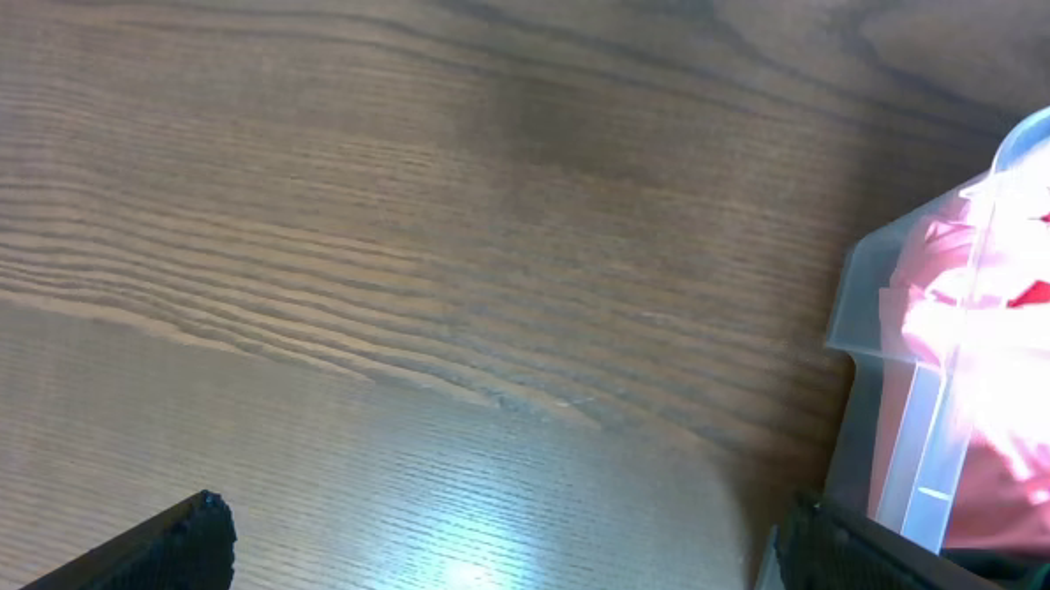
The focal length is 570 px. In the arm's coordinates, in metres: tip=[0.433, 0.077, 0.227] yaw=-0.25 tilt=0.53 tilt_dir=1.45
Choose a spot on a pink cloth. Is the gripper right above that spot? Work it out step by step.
Pink cloth: pixel (936, 314)
Spot straight below the gripper: (521, 403)
Offset right in the picture ≈ 0.151 m
Offset up in the picture ≈ 0.043 m
Picture right, in the arm's axes = (cos(yaw), sin(yaw)) = (cos(-0.25), sin(-0.25)) = (0.969, -0.247)
Picture up, in the arm's axes = (-sin(yaw), cos(yaw)) = (0.247, 0.969)
Move = offset right × picture right + offset up × picture up = 0.151 × (0.969, -0.247) + 0.043 × (0.247, 0.969) = (0.157, 0.004) m
New position = tip + move = (0.433, 0.077) + (0.157, 0.004) = (0.590, 0.081) m
Distance to move = √(0.157² + 0.004²) = 0.157 m
Lined up (within 0.02 m)? 0.157 ≥ 0.02, so no
